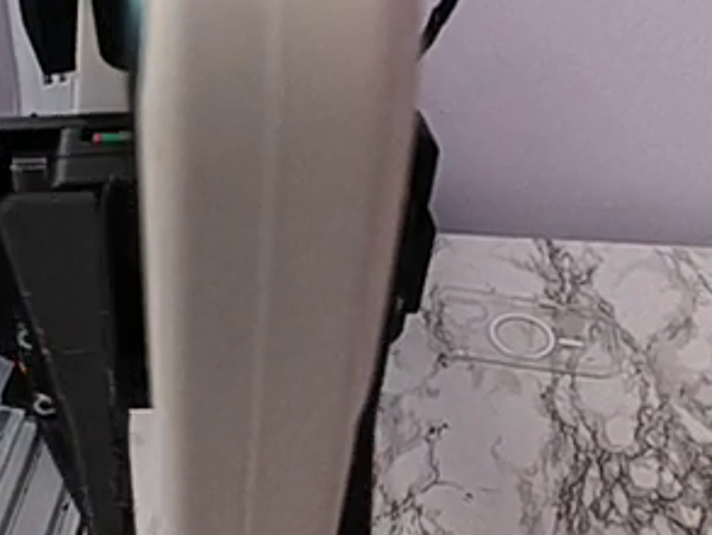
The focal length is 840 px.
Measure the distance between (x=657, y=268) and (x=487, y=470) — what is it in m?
0.317

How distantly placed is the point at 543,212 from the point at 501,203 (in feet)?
0.150

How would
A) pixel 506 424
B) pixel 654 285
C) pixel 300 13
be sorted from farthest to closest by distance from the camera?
pixel 654 285, pixel 506 424, pixel 300 13

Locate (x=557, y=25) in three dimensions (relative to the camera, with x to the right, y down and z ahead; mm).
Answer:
(187, -213, 725)

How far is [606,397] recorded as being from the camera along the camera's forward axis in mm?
617

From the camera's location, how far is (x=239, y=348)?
0.052 meters

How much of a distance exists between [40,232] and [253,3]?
0.116 metres

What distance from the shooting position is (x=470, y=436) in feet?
1.888

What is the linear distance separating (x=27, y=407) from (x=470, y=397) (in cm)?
31.2

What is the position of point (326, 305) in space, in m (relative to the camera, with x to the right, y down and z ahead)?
(-0.002, 0.002, 0.051)

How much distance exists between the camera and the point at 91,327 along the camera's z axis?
139 mm

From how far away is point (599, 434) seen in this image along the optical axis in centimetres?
58.5

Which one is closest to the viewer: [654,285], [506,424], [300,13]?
[300,13]

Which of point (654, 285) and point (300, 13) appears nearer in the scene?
point (300, 13)

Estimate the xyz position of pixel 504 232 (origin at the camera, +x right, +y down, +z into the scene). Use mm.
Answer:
(150, -34, 840)

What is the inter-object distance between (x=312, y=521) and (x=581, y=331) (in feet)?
2.129

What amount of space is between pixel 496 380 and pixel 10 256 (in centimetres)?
51.6

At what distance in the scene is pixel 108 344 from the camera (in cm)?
13.9

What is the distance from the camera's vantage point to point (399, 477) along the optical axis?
0.540 m

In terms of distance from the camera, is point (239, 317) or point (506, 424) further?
point (506, 424)

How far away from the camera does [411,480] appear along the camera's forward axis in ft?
1.768

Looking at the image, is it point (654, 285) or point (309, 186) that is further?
point (654, 285)

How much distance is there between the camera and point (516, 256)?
76.1 cm
